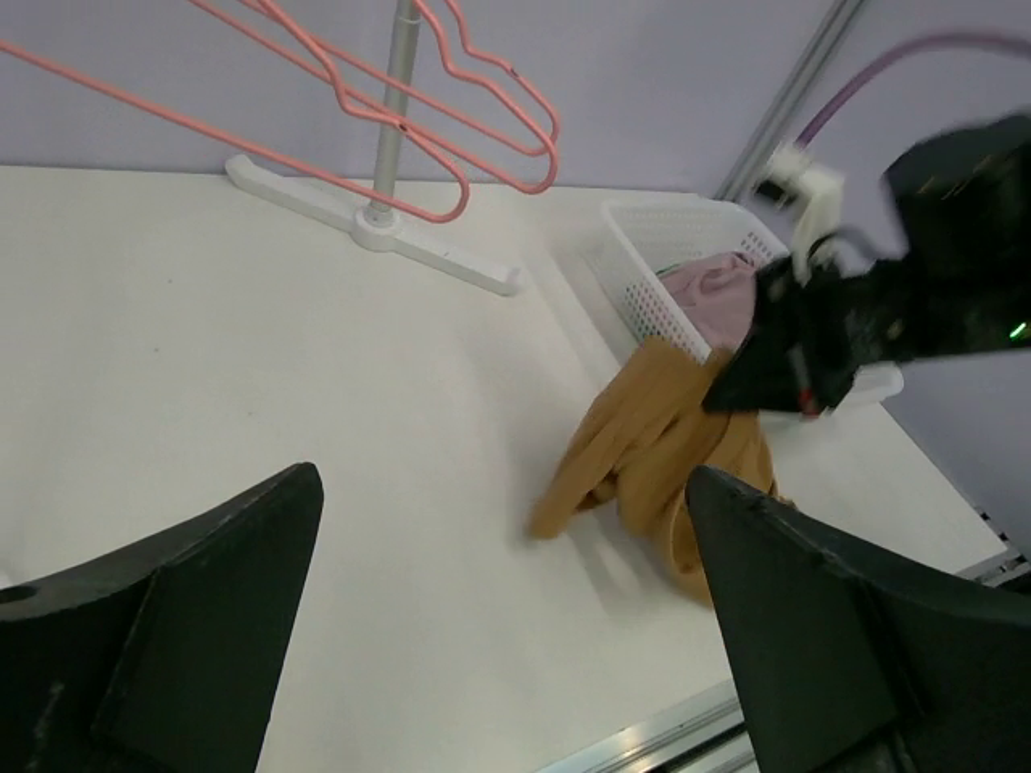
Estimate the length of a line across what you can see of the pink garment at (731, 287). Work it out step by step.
True size ~ 8.6 cm
Edges: (689, 320), (756, 269)
Apparent size = sqrt((756 - 689)**2 + (320 - 269)**2) = 84 px
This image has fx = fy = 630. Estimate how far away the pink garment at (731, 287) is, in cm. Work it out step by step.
Distance = focal length * true size / apparent size = 630 * 8.6 / 84 = 64.5 cm
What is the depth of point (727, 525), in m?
0.122
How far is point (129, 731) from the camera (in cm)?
7.3
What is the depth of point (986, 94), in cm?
78.0
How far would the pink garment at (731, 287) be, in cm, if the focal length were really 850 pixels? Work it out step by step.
Distance = focal length * true size / apparent size = 850 * 8.6 / 84 = 87.0 cm
